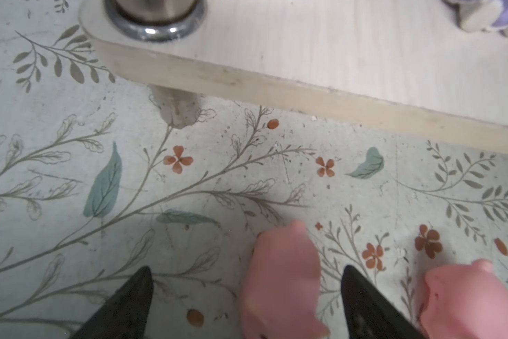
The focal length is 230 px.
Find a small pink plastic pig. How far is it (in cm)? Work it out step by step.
Pixel: (279, 297)
Edge pixels: (240, 294), (319, 283)
Size in pixels = √((319 - 240)² + (294 - 283)²) = 80 px
Physical size ≈ 3.2 cm
Distance from the camera = focal length · physical size / size in pixels = 230 · 3.2 / 80 = 9.2 cm
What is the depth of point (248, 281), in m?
0.10
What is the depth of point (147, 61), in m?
0.07
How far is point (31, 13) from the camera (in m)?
0.14
